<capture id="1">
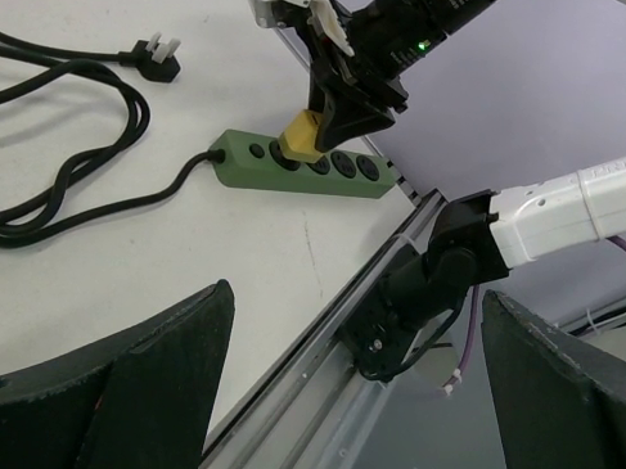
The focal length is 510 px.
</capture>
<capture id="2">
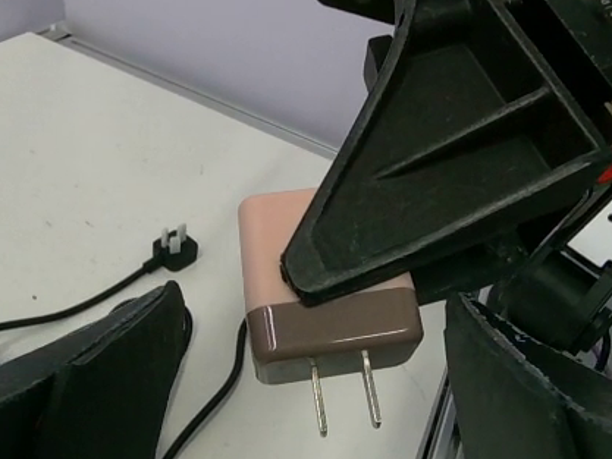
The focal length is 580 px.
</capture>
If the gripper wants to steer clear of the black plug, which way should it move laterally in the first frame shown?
Right
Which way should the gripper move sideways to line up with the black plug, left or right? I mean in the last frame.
Left
